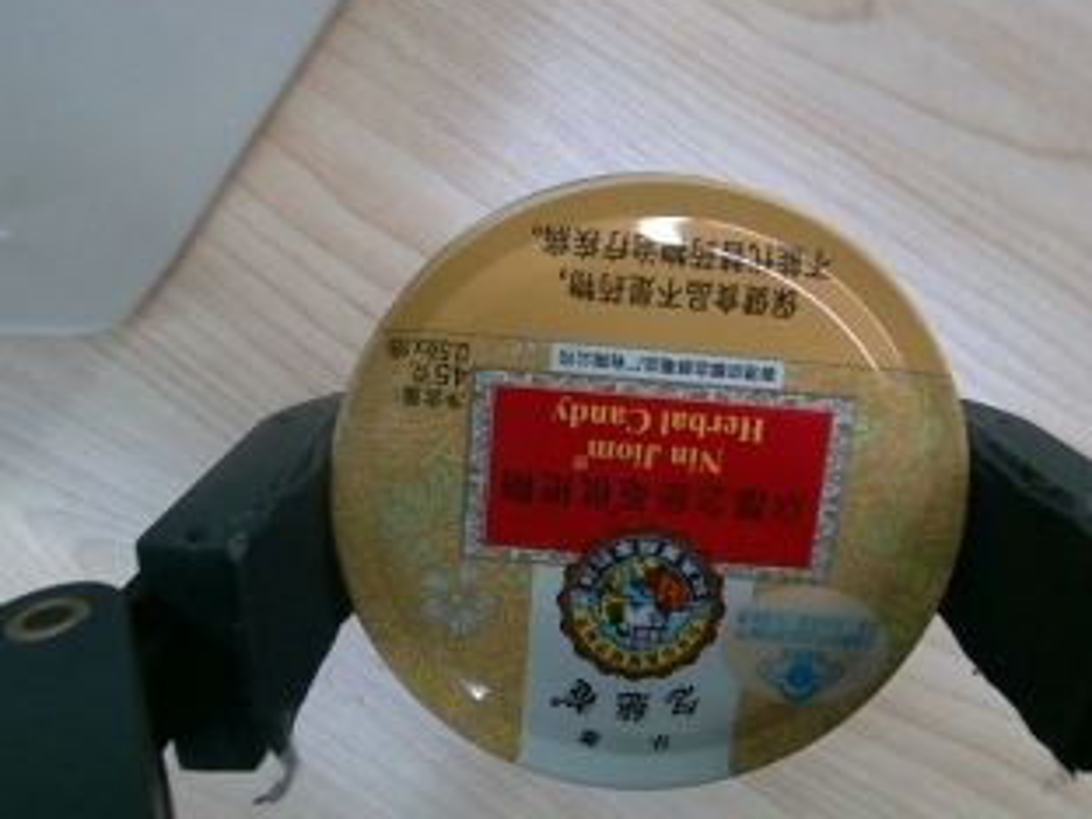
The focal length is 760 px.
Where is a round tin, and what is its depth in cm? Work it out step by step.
Pixel: (649, 474)
Opposite edges: (334, 481), (964, 481)
Size in pixels = 964 - 334 = 630 px
Physical size ≈ 6.7 cm
Distance = focal length · physical size / size in pixels = 760 · 6.7 / 630 = 8.1 cm
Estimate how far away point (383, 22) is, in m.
0.186
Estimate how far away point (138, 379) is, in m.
0.190
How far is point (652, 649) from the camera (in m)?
0.083
